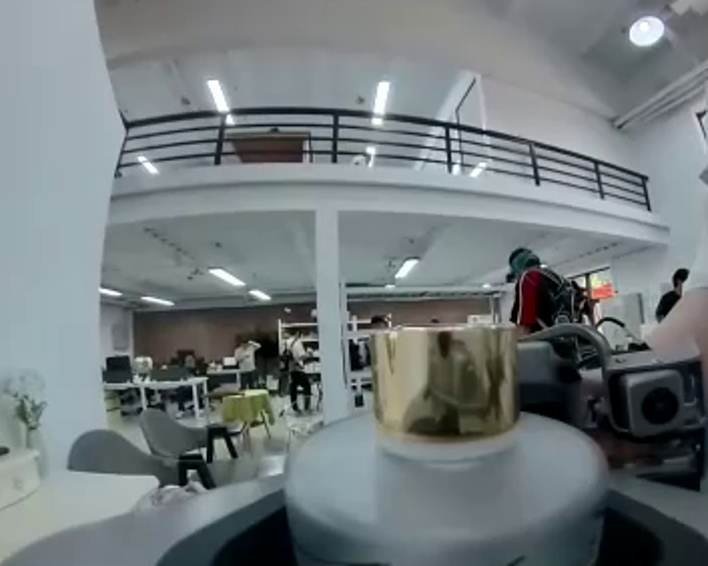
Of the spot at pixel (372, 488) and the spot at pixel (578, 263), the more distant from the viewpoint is the spot at pixel (578, 263).
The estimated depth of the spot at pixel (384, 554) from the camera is 0.05 m.
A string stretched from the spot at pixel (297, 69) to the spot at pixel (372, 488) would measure 5.31 m.
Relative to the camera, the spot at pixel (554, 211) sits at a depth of 3.36 m.
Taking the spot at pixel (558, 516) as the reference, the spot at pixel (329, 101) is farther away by 4.73 m.
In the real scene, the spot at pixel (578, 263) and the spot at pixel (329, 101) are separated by 5.19 m, point to point.
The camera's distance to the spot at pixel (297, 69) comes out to 4.21 m.
